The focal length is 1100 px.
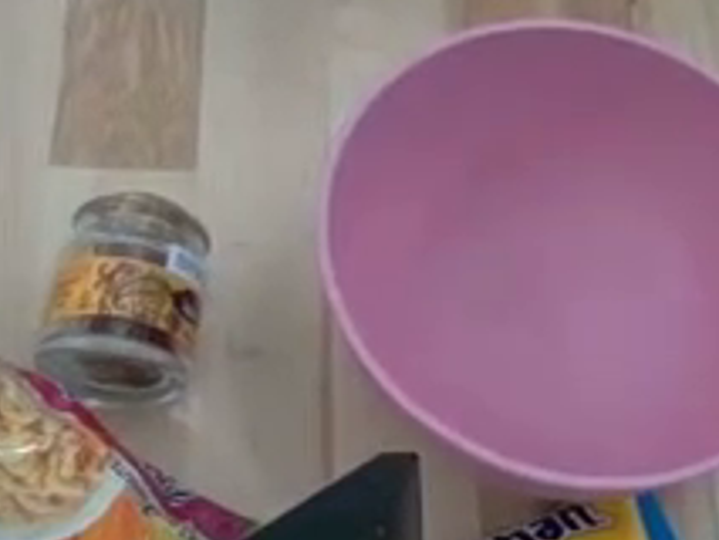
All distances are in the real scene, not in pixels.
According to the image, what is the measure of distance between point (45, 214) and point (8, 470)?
0.355 feet

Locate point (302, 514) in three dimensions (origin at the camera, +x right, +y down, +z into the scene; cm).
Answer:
(-0.4, 2.0, 9.1)

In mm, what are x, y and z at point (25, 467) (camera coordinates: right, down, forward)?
(-82, 50, 294)

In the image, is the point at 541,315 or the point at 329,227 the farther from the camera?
the point at 541,315

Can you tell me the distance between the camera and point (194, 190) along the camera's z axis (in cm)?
38.4

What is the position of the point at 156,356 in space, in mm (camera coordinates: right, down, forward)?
(-54, 24, 320)

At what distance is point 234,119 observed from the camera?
39.8 centimetres

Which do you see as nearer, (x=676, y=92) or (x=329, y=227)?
(x=329, y=227)

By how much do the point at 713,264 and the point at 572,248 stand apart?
0.048 meters

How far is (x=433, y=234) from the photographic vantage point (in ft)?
1.159

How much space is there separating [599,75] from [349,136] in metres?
0.089

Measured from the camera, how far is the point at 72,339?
315 millimetres

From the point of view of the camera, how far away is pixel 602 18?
435 mm

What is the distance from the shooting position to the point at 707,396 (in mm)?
316

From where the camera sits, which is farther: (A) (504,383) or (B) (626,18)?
(B) (626,18)

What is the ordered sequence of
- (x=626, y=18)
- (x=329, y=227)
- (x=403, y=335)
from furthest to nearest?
(x=626, y=18), (x=403, y=335), (x=329, y=227)

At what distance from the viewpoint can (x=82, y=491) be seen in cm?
29.4

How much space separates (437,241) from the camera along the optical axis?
1.162ft

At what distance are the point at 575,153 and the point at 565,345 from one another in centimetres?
6.5

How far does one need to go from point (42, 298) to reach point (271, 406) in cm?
7.8

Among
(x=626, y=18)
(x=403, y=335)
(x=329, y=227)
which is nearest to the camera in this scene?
(x=329, y=227)

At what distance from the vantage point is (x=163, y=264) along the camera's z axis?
0.328 m

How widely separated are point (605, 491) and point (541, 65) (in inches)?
5.51
